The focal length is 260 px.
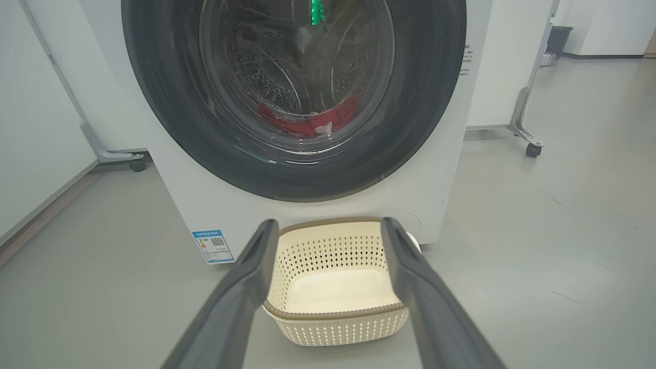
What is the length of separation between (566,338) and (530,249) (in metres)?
0.242

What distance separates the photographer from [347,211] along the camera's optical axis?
0.588 meters

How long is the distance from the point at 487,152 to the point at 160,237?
1.273 m

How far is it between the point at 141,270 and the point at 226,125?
0.509 metres

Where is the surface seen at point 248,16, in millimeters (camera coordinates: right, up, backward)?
(-135, 288, -457)

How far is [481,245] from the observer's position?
69.6 centimetres

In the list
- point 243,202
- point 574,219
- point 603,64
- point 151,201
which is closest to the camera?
point 243,202

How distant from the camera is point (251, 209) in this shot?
22.41 inches

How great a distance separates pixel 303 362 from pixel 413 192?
40.5cm

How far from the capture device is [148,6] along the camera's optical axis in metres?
0.353

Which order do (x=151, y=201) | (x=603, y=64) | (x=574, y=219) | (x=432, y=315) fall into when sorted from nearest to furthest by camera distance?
(x=432, y=315) → (x=574, y=219) → (x=151, y=201) → (x=603, y=64)

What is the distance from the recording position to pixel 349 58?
1.594ft

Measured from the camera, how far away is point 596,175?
36.87 inches

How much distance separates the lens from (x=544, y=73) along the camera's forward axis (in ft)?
7.461

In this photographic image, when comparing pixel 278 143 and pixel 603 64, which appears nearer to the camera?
pixel 278 143

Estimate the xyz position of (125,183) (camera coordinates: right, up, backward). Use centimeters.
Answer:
(-84.1, 0.5, -106.8)

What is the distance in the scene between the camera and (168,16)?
0.372 metres

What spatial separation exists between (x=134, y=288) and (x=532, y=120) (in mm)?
1854

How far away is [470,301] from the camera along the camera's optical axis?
1.829ft

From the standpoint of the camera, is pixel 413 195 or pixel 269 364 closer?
pixel 269 364

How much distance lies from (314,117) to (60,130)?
3.330ft

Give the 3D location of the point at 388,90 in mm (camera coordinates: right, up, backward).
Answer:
(104, 160, -459)

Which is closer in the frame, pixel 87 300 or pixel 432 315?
pixel 432 315
